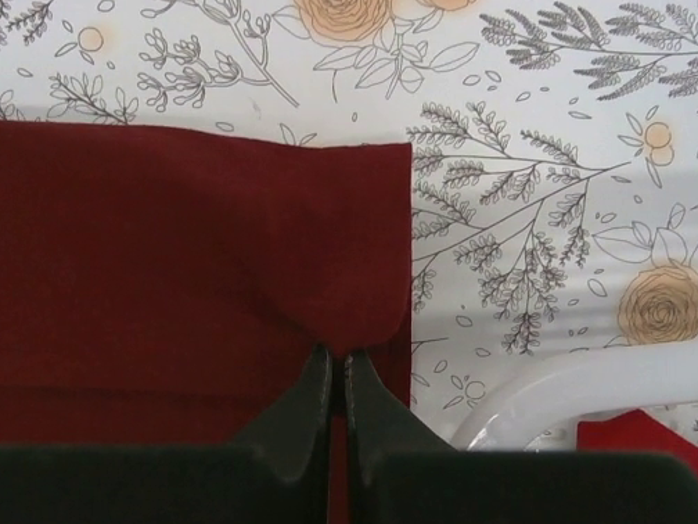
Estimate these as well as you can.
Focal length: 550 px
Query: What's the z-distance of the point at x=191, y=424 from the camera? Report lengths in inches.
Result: 8 inches.
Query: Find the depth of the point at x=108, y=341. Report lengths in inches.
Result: 8 inches.
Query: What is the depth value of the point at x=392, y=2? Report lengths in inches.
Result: 8 inches.
